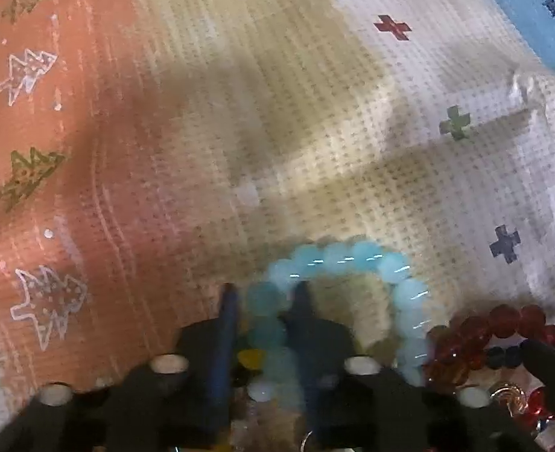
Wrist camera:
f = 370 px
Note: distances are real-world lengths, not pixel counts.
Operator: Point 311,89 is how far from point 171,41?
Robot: 7.5 centimeters.
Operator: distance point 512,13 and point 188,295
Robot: 23.2 centimeters.
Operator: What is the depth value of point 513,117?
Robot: 14.3 centimeters.
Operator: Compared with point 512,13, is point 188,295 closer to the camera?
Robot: Yes.
